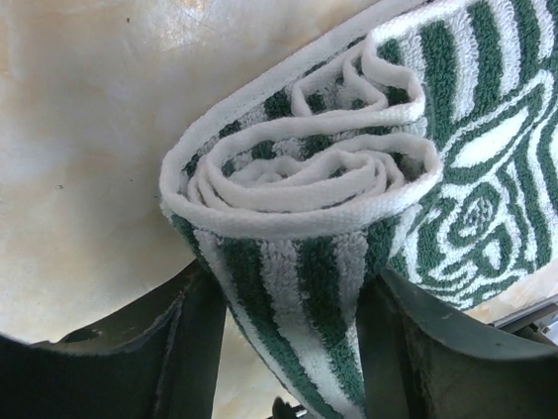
(1) Let me check the distance from the spot at pixel column 144, row 299 to the spot at pixel column 547, row 103. Answer in millimeters. Roughly is fine. Format: JSON
Solution: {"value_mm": 169}
(2) Give the depth of the spot at pixel column 463, row 201 relative to the camera. Answer in millimeters. Roughly is fine. Format: JSON
Solution: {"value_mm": 178}
(3) Between the spot at pixel column 366, row 136 and the spot at pixel column 547, row 103, which is nearer the lens? Format: JSON
Solution: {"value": "spot at pixel column 366, row 136"}
(4) Tell me the distance between the camera and the spot at pixel column 144, row 299. Answer in millimeters. Roughly is fine. Format: JSON
Solution: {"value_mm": 96}
(5) depth of the spot at pixel column 377, row 183
Answer in millimeters. Roughly is fine. Format: JSON
Solution: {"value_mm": 103}
